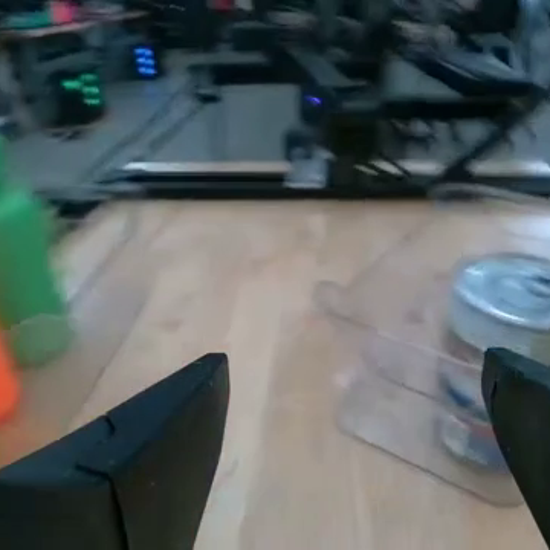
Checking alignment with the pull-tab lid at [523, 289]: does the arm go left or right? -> right
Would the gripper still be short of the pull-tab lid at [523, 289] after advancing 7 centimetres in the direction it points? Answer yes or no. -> yes
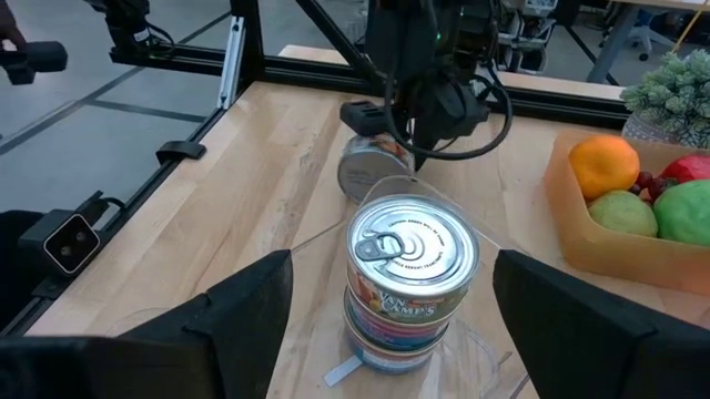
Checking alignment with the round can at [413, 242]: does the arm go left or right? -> right
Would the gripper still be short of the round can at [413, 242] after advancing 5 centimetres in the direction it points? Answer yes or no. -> yes
